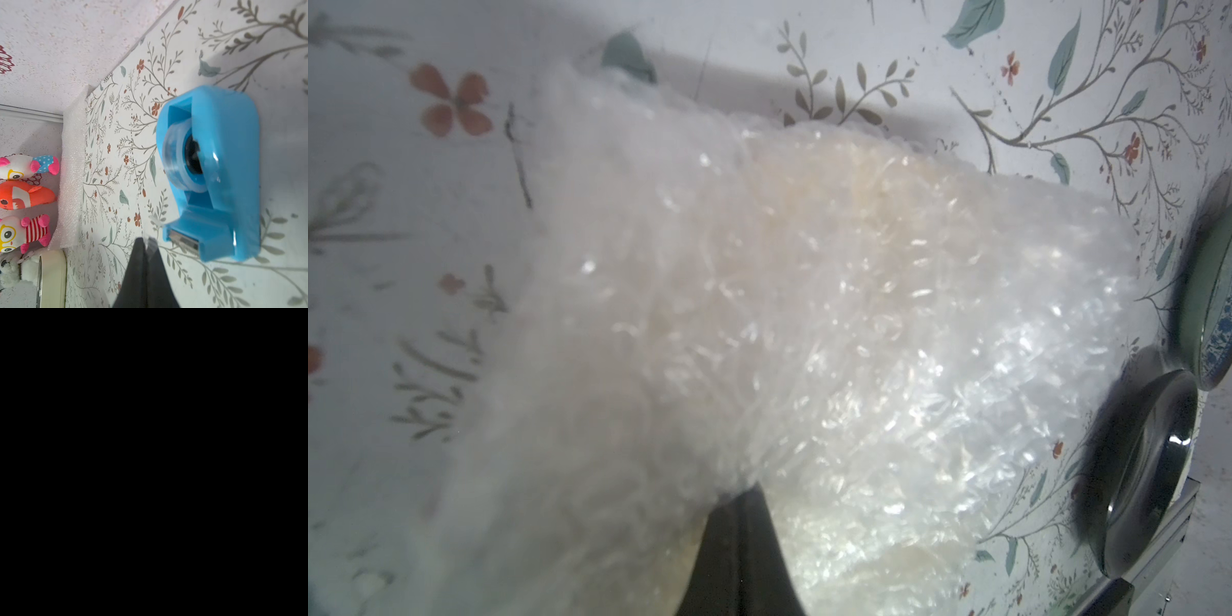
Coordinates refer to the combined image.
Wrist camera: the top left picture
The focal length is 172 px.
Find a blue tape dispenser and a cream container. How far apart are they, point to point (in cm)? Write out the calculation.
Blue tape dispenser: pixel (229, 186), depth ~ 9.3 cm
Cream container: pixel (53, 277), depth ~ 53.4 cm
Gap in the image plane ~ 48.1 cm
Depth gap = 53.4 - 9.3 = 44.1 cm
Distance = sqrt(gap in the image plane**2 + depth gap**2) = sqrt(48.1**2 + 44.1**2) = 65.3 cm
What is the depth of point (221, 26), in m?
0.137
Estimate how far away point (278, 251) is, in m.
0.098
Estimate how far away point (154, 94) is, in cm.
21.0
